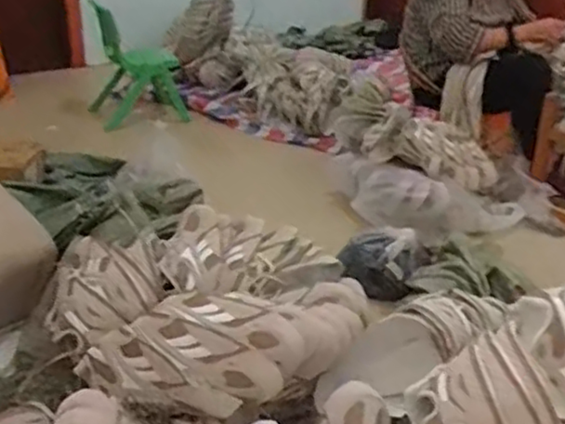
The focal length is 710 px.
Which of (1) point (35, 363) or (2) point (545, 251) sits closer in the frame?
(1) point (35, 363)

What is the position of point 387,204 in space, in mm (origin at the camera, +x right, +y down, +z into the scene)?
(321, -24, 2142)

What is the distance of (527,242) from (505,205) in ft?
0.834

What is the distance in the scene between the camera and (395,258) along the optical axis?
1.825 meters

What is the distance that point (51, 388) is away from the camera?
114.1cm

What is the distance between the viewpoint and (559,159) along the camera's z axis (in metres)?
2.280

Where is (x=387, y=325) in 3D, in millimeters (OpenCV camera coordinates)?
(178, 192, 1188)

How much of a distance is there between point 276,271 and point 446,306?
0.334 metres

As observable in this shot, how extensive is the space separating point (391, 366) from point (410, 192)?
1.009 m

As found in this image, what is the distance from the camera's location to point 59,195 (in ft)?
7.077

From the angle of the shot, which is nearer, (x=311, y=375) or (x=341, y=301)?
(x=311, y=375)

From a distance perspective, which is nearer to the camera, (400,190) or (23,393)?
(23,393)

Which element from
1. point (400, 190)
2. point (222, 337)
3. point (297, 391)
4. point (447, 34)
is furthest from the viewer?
point (447, 34)

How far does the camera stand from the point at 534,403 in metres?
0.906

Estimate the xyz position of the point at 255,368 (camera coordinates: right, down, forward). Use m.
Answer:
(-0.042, 0.238, 1.074)

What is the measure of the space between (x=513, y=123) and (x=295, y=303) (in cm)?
144.9

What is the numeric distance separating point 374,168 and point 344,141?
1.158 ft

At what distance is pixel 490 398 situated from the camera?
0.903 metres

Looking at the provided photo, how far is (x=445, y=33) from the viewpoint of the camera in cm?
252.9

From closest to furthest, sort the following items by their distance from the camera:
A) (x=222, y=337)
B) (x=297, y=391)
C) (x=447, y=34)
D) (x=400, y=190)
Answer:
(x=222, y=337), (x=297, y=391), (x=400, y=190), (x=447, y=34)

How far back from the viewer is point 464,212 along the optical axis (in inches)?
85.70

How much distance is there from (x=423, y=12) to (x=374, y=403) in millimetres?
2010

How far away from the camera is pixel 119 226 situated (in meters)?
1.635
